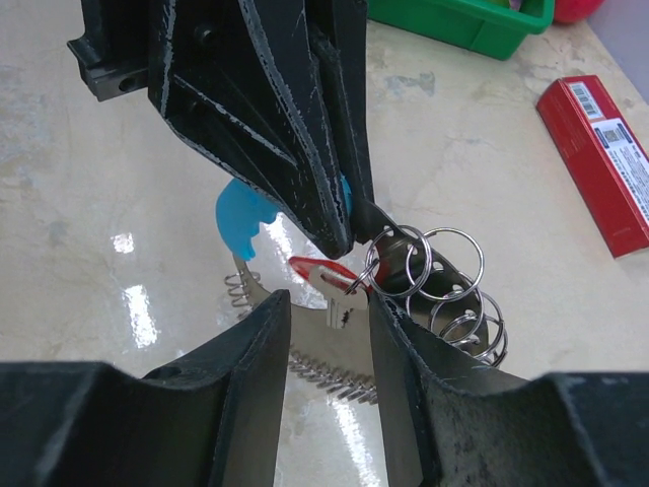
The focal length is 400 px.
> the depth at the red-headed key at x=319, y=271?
about 160 millimeters
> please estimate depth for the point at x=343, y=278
about 155 millimeters
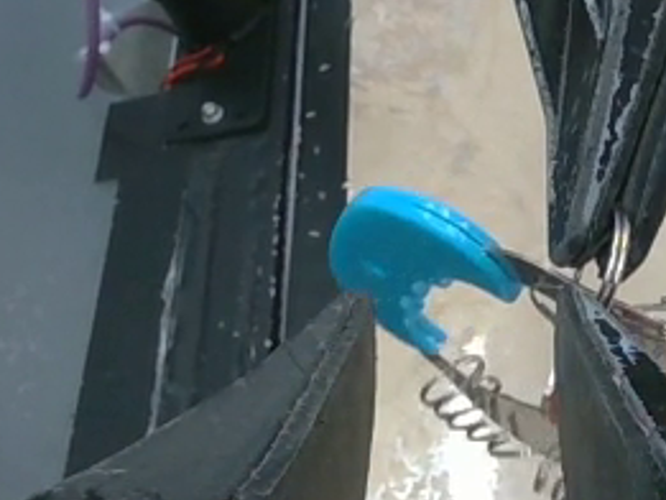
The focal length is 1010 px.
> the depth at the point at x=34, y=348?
about 608 millimeters
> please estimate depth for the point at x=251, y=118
about 639 millimeters
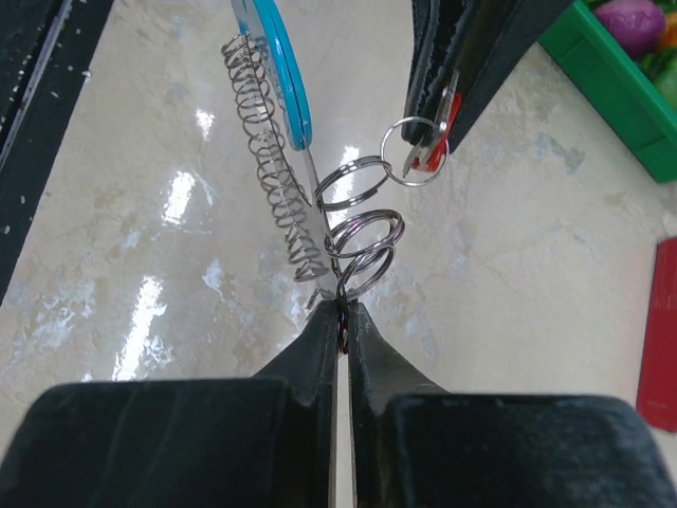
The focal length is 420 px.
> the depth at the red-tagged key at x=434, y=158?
about 115 millimeters
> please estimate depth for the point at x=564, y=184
about 416 millimeters
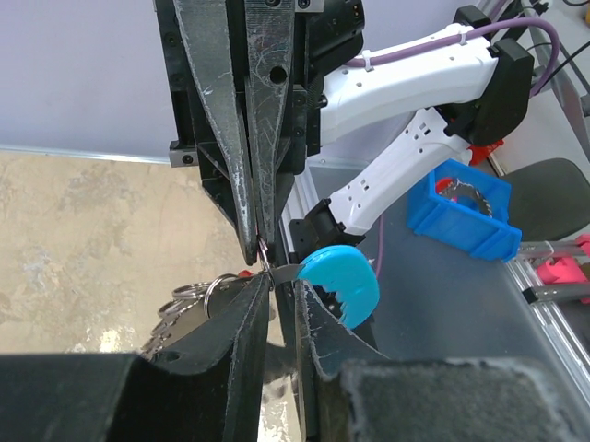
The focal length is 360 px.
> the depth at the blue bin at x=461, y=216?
about 711 millimeters
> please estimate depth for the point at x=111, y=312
about 497 millimeters
